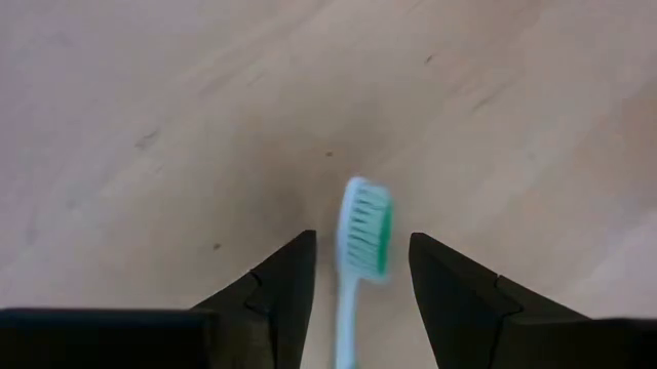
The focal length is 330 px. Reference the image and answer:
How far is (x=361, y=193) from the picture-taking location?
4.40 inches

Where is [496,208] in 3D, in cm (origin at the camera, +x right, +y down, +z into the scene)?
(6.3, 0.8, 12.6)

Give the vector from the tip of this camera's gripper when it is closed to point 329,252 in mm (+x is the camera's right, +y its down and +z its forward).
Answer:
(-11, 3, 6)

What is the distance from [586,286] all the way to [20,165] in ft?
0.681

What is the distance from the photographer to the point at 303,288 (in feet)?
0.267

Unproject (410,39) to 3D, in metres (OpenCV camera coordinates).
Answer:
(0.027, -0.050, 0.112)

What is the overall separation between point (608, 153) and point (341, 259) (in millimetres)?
116

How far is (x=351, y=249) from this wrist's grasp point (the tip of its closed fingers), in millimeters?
5

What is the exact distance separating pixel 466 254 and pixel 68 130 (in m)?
0.138

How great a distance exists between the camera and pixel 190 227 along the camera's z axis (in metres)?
0.106

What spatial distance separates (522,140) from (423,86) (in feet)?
0.146

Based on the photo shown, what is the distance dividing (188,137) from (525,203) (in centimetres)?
12.4

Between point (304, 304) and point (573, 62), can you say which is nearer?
point (304, 304)

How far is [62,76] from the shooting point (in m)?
0.094

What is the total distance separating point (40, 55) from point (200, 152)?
0.050 meters

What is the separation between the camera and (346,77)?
0.109m

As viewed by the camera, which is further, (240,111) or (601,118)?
(601,118)

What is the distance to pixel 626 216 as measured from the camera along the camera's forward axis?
0.452ft

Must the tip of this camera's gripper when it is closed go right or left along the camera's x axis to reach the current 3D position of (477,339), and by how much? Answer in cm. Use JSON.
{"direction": "right", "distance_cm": 1.9}

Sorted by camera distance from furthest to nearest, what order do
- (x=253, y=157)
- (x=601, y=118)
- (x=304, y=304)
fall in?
(x=601, y=118) → (x=253, y=157) → (x=304, y=304)

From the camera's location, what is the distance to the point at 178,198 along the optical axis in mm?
104

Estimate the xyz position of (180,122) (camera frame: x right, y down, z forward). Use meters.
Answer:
(-0.046, -0.020, 0.101)

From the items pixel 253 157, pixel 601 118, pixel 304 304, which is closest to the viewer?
pixel 304 304

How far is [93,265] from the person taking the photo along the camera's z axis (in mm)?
102

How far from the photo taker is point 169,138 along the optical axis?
0.333ft

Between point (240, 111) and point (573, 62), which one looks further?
point (573, 62)

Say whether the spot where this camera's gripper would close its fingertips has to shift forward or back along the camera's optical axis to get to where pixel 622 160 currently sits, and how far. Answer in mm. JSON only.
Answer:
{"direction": "forward", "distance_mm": 25}
